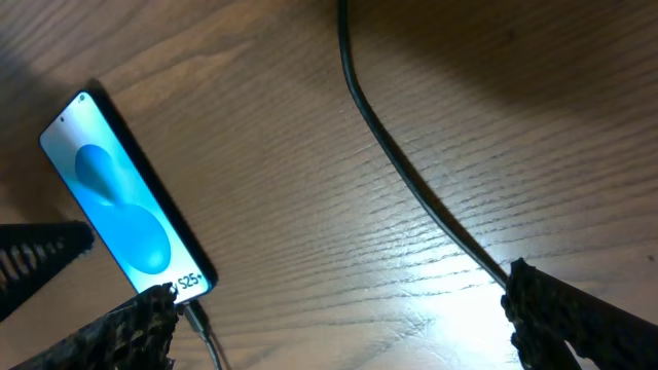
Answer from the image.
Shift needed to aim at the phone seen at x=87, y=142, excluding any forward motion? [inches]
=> left by 6.4 in and up by 0.2 in
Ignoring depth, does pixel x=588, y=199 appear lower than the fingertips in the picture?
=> no
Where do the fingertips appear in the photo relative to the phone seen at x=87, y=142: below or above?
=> below
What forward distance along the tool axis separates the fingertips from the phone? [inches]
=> around 5.6 in
